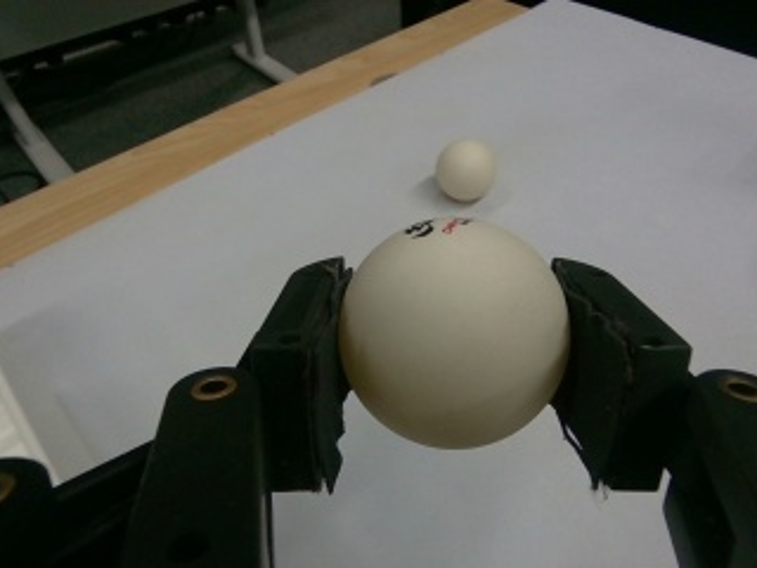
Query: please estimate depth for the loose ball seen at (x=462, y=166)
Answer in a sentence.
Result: The range from the camera to the loose ball seen at (x=462, y=166) is 13.0 inches.
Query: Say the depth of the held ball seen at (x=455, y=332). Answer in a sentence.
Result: The held ball seen at (x=455, y=332) is at a depth of 2.7 inches.
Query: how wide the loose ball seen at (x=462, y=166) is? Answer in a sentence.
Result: Width-wise, the loose ball seen at (x=462, y=166) comes in at 1.5 inches.
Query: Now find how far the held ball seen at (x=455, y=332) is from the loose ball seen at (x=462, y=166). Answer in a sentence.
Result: The distance separating the loose ball seen at (x=462, y=166) and the held ball seen at (x=455, y=332) is roughly 10.8 inches.
